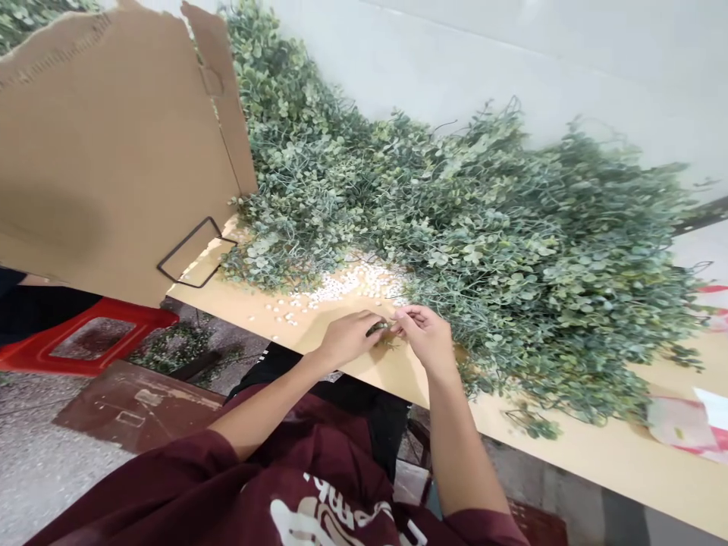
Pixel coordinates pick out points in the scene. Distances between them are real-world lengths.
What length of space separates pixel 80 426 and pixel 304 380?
1.785 feet

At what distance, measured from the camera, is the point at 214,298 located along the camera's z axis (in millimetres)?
397

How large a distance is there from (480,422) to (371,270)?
0.386 meters

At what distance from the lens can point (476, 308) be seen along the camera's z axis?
453mm

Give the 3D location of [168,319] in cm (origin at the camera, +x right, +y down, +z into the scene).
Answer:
(-89.8, 28.3, 96.6)

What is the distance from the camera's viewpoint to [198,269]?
413mm

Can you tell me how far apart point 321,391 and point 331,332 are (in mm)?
243

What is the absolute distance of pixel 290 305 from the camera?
0.430 m

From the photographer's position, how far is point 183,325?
98.5cm

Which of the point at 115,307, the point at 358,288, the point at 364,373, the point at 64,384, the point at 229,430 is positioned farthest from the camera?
the point at 64,384

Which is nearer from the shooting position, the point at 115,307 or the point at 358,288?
the point at 358,288

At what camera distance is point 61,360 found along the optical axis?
566 millimetres

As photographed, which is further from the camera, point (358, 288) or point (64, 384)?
point (64, 384)

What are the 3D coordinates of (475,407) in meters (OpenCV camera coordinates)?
(0.181, 0.300, 0.440)

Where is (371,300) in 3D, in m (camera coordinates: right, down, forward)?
(0.010, 0.074, 0.483)

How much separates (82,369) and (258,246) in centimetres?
88.1

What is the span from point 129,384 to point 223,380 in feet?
1.822

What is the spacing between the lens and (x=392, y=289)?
1.670ft

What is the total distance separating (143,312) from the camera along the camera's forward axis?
764 millimetres

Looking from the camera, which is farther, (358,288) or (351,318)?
(358,288)

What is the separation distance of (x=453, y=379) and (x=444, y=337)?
2.82 inches

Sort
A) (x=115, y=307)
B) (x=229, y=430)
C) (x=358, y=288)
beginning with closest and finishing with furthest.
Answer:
(x=229, y=430), (x=358, y=288), (x=115, y=307)

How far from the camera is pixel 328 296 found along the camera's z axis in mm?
460
